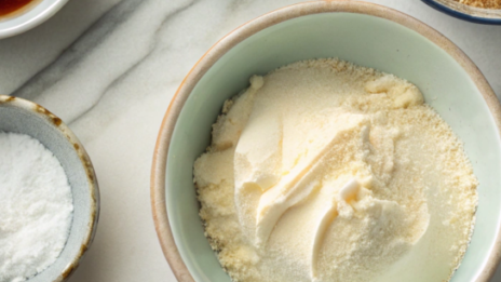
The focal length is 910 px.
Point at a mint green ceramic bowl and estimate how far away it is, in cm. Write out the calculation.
Position in the image: (364, 50)
Opposite edges: (165, 256), (481, 77)
Apparent span = sqrt((481 - 165)**2 + (256 - 77)**2) = 363 px
Real span ~ 12.3 cm
Distance = focal length * real span / apparent span = 910 * 12.3 / 363 = 30.8 cm
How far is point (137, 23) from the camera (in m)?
0.356
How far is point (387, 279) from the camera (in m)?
0.309
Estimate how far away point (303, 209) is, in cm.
30.5
